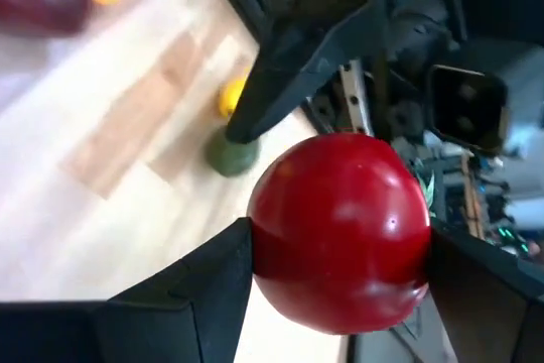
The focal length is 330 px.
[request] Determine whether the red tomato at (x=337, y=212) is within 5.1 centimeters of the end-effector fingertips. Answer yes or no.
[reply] yes
